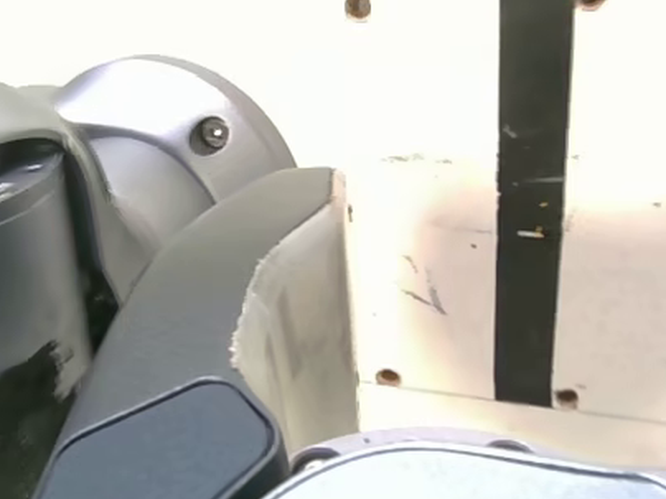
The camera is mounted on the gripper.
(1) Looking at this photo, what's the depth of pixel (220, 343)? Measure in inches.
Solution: 3.1 inches
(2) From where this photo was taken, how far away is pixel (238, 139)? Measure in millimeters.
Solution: 205 millimeters
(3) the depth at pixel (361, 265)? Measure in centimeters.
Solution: 22.9 centimeters
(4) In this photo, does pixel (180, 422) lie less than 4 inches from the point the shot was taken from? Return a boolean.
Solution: True
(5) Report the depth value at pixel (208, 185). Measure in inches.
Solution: 8.1 inches
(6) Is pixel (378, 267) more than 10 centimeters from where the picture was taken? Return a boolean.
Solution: True
